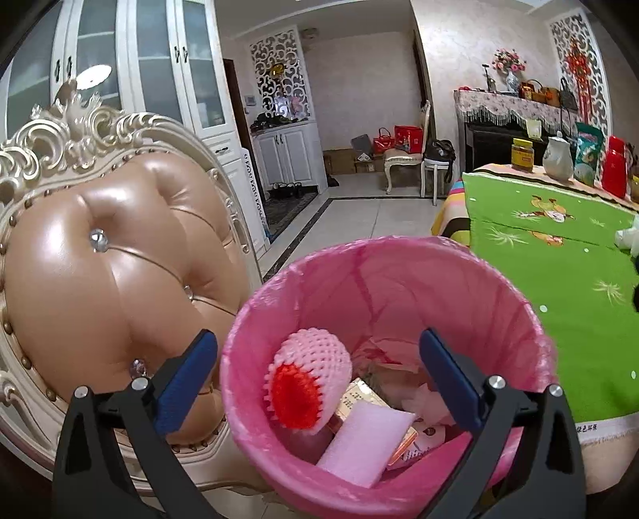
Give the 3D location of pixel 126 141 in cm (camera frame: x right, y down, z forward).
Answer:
(-29.0, -18.2, 25.0)

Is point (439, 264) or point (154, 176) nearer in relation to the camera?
point (439, 264)

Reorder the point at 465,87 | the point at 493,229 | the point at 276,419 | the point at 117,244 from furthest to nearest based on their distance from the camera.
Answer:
the point at 465,87 > the point at 493,229 > the point at 117,244 > the point at 276,419

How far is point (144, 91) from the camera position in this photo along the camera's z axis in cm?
78.1

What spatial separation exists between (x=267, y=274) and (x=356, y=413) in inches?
63.39

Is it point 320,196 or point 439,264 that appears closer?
point 439,264

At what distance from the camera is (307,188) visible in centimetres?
316.2

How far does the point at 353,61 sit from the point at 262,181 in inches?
96.38

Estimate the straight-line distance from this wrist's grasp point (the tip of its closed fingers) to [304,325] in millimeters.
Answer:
114

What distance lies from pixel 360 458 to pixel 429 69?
2.997 metres

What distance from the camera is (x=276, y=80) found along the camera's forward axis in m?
2.643

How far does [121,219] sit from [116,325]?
0.360 feet

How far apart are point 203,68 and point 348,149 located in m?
2.943

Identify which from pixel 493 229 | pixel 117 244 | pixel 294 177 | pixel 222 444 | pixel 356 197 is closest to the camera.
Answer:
pixel 117 244

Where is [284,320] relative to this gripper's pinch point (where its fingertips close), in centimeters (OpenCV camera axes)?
(-3.1, 1.8, 8.7)

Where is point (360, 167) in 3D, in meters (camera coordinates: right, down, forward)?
(0.671, -1.546, 3.764)

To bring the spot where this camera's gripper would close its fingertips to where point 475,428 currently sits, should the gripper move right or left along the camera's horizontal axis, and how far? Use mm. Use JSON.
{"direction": "right", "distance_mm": 49}

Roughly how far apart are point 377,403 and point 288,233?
212.2 cm

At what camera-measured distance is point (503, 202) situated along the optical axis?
377 mm

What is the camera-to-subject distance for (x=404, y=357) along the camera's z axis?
0.958 feet

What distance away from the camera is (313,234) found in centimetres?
216.5

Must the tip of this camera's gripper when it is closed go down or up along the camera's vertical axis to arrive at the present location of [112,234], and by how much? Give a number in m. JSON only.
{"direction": "up", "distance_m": 0.063}

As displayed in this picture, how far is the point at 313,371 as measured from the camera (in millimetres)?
164

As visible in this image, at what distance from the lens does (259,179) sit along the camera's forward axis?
315.0 cm

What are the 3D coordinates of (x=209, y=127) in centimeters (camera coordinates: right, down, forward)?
(-68.8, -85.0, 127.2)

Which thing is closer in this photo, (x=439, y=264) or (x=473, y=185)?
(x=439, y=264)

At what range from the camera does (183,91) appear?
1.017 metres
